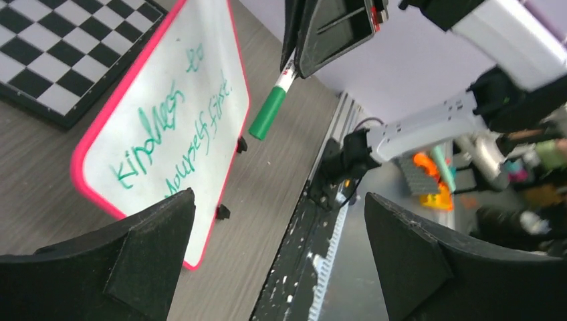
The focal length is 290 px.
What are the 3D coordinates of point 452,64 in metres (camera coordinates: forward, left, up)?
(0.712, -0.421, 0.244)

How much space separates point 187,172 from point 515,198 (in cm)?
521.9

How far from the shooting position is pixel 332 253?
618 millimetres

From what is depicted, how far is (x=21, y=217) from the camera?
34.5cm

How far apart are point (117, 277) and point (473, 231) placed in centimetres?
364.8

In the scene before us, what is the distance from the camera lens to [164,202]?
4.89 inches

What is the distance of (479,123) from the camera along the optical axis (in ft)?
1.49

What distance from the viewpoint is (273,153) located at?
2.057 feet

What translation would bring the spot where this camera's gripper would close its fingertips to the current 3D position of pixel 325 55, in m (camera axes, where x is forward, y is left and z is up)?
(0.074, -0.036, 0.100)

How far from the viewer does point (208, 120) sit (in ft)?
1.33

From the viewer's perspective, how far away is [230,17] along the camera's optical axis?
445mm

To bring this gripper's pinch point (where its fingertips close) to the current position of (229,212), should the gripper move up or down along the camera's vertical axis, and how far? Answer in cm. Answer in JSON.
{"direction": "down", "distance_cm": 6.7}

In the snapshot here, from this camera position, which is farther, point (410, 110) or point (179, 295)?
point (410, 110)

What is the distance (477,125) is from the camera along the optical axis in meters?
0.46

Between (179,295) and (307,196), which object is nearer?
(179,295)

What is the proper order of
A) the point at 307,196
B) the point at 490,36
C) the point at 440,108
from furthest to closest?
the point at 307,196 > the point at 440,108 > the point at 490,36

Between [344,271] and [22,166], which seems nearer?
[22,166]

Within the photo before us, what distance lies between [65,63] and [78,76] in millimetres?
25

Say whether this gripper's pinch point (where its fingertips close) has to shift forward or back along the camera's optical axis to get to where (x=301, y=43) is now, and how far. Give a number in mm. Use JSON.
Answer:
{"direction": "forward", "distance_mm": 58}

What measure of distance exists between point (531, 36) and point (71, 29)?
2.063ft

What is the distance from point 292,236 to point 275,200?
0.08m

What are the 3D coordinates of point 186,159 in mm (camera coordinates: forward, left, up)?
(355, 118, 4)

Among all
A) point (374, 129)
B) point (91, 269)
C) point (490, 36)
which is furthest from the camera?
point (374, 129)

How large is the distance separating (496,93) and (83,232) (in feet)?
2.04

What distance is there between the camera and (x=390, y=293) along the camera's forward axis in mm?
115

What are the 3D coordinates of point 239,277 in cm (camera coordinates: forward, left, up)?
(48.0, 7.2, -19.2)

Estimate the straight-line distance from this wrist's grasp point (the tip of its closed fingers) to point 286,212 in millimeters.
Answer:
449
